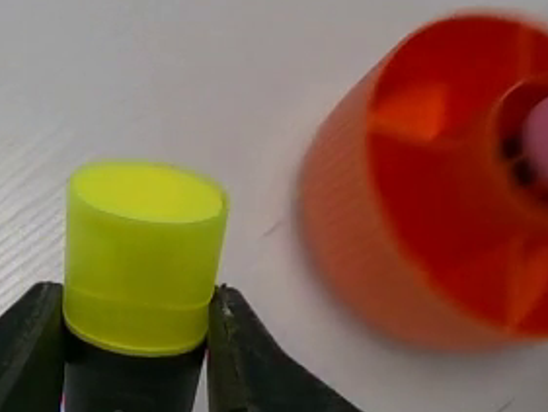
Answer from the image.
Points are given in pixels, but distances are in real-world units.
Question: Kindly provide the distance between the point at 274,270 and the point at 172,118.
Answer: Roughly 9.6 cm in a straight line.

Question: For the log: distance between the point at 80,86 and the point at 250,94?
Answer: roughly 9.3 cm

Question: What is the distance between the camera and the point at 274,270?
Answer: It's roughly 39.9 cm from the lens.

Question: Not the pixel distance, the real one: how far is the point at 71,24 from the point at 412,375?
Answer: My estimate is 25.7 cm.

